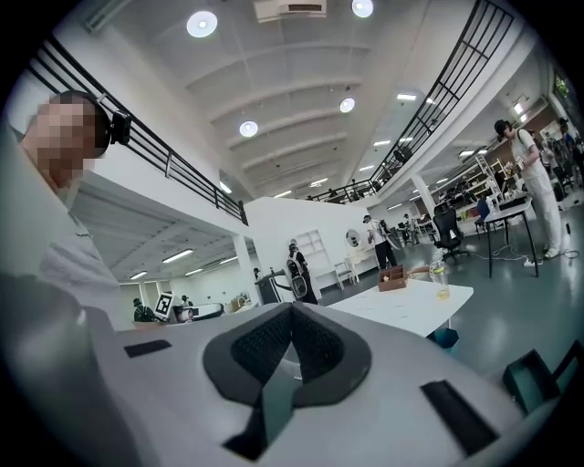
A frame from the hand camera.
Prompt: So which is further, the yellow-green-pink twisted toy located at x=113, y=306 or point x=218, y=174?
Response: No yellow-green-pink twisted toy in view, so I can't say.

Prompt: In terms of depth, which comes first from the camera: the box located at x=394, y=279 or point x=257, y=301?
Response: The box located at x=394, y=279 is closest.

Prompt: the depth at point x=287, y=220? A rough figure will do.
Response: It's about 14 ft away.

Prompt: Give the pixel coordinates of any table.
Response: x=410, y=306

